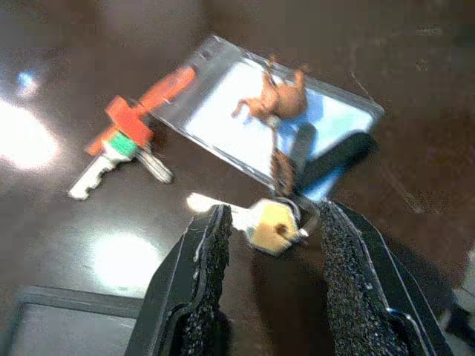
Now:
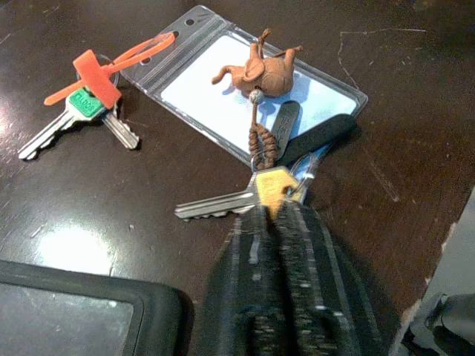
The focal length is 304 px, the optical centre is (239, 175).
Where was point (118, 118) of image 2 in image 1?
[151, 154]
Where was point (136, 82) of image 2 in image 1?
[163, 119]
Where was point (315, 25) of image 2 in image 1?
[326, 40]
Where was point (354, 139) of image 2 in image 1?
[372, 153]
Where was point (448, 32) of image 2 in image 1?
[466, 27]
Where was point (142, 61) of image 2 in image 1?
[167, 99]
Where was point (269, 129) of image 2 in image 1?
[287, 154]
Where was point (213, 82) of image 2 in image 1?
[232, 115]
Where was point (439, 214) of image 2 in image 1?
[464, 223]
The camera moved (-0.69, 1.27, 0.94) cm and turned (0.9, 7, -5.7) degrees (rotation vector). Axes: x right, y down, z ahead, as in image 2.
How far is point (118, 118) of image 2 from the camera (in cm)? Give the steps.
In image 1: (151, 154)
Lens distortion: small
Without the rotation = (151, 154) rotated by (-0.9, -7, 5.7) degrees = (112, 147)
Parallax in y = 147 − 118 = 29 px
Pixels from centre = 147 − 175 = -28 px
Depth = (focal length × move down − pixels from centre × move ahead) / parallax = (304 × 1.27 − (-28) × 0.94) / 29 = (386.08 − (-26.32)) / 29 = 412.4 / 29 = 14.2 cm
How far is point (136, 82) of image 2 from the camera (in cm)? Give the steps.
In image 1: (163, 119)
Lens distortion: small
Without the rotation = (163, 119) rotated by (-0.9, -7, 5.7) degrees = (128, 112)
Parallax in y = 112 − 82 = 30 px
Pixels from centre = 112 − 175 = -63 px
Depth = (focal length × move down − pixels from centre × move ahead) / parallax = (304 × 1.27 − (-63) × 0.94) / 30 = (386.08 − (-59.22)) / 30 = 445.3 / 30 = 14.8 cm
